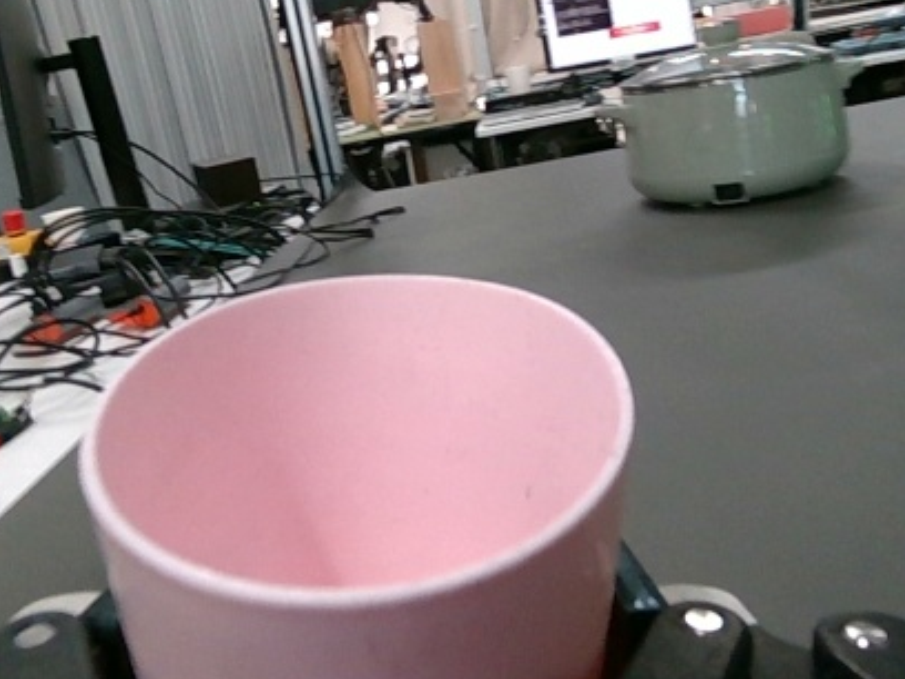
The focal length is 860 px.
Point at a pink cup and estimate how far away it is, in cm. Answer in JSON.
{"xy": [360, 504], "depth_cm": 14.3}
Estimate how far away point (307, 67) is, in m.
1.557
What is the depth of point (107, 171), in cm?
114.4
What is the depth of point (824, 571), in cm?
31.9
